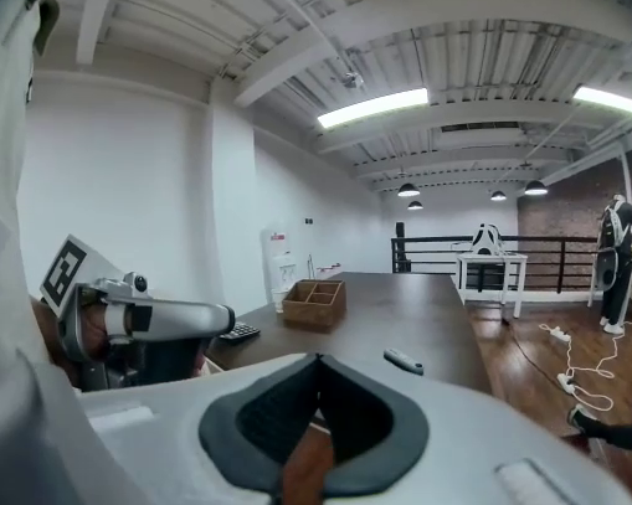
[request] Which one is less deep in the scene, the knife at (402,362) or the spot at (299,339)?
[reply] The knife at (402,362)
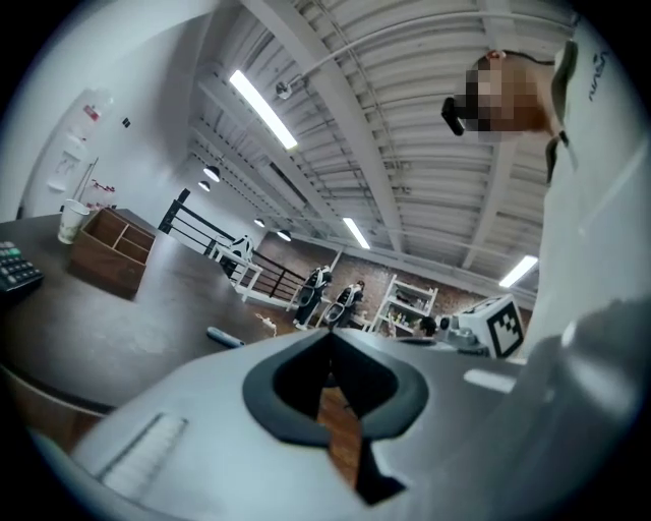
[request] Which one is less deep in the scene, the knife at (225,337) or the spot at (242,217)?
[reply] The knife at (225,337)
